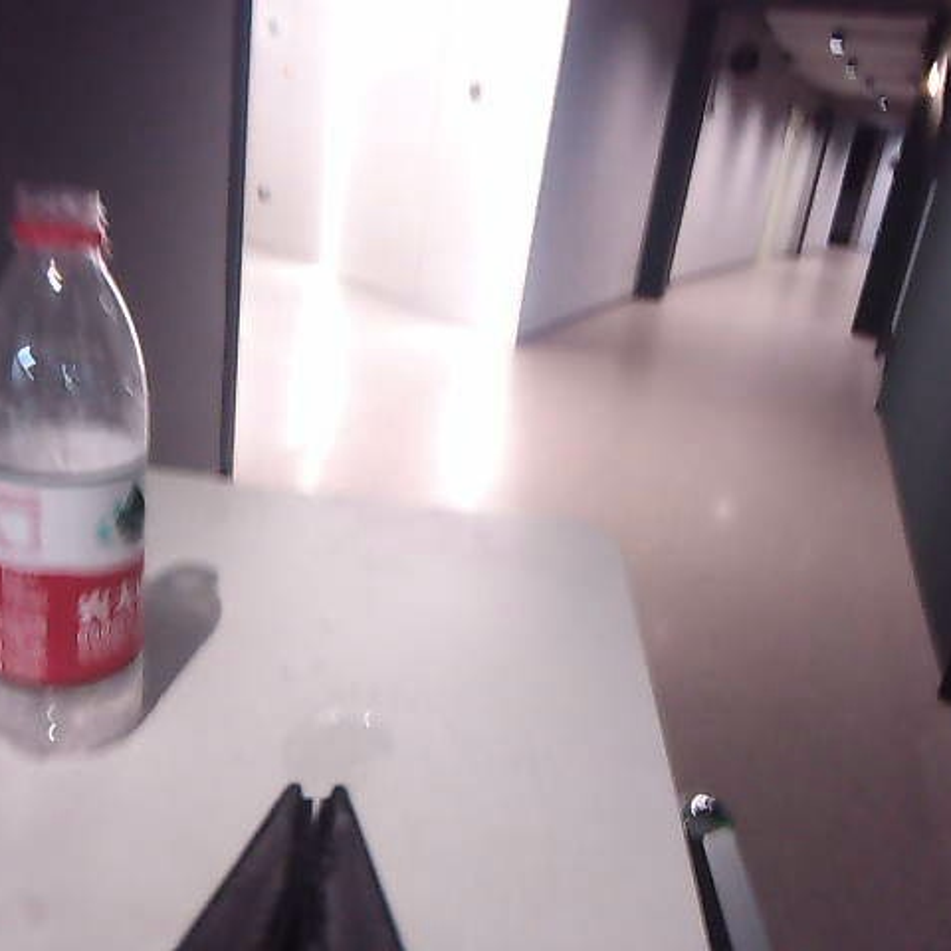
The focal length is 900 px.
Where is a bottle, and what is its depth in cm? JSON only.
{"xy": [56, 395], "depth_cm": 32.8}
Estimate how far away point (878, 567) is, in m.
2.78
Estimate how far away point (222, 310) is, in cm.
252.1
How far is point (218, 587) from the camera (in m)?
0.54
